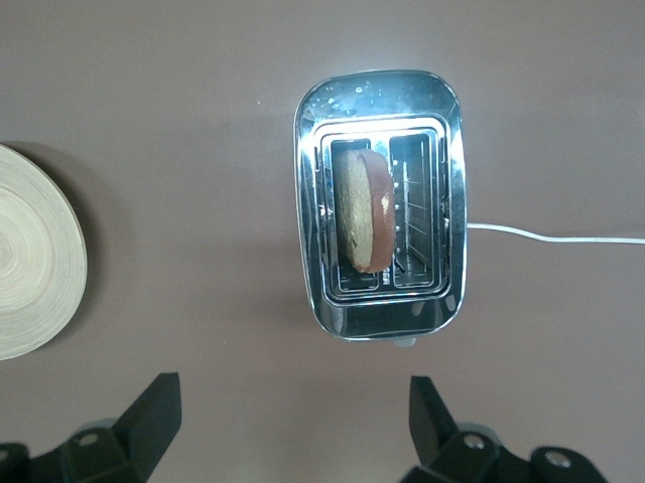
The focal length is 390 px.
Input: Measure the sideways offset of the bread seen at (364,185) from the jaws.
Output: right by 4.4 centimetres
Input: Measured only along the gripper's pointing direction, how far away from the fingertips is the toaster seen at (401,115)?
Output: 19.4 centimetres
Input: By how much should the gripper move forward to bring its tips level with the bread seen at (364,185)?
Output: 16.2 centimetres
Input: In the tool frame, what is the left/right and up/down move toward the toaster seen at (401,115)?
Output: right by 7.9 centimetres; up by 15.0 centimetres
